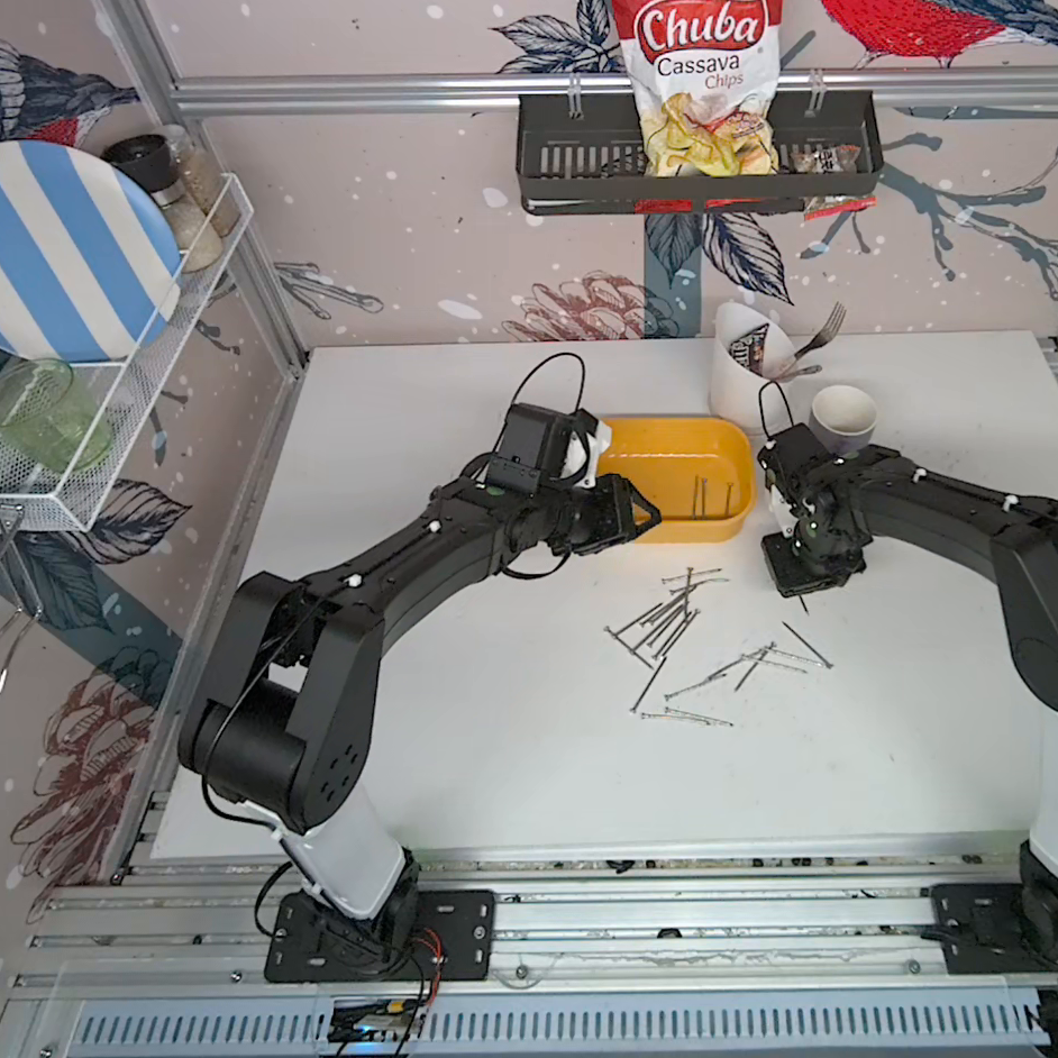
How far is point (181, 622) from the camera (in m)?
0.997
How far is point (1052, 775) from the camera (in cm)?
60.8
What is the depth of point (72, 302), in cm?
75.2
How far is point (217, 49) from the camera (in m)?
0.925
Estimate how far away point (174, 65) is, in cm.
92.8
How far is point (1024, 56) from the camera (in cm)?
95.8
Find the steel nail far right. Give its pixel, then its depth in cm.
(784, 623), 95.2 cm
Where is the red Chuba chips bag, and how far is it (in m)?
(699, 30), 0.815 m
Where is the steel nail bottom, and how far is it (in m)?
(649, 716), 0.882 m
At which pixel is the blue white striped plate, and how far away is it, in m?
(49, 251), 0.738 m
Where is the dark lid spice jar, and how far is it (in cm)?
(163, 162), 80.4 cm
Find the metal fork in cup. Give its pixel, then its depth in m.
(835, 319), 1.068 m
